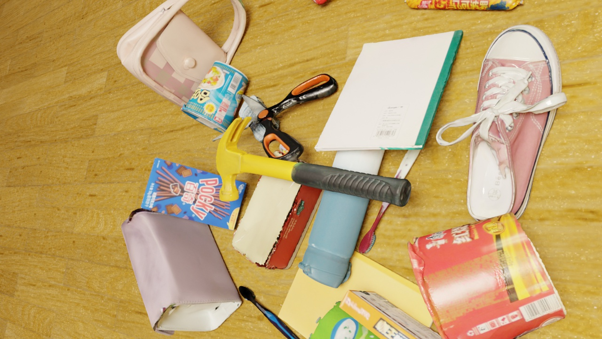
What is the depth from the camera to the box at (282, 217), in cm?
65.5
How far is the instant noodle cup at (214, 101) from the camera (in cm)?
79.1
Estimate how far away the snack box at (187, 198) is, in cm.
72.3
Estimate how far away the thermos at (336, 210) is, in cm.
58.6
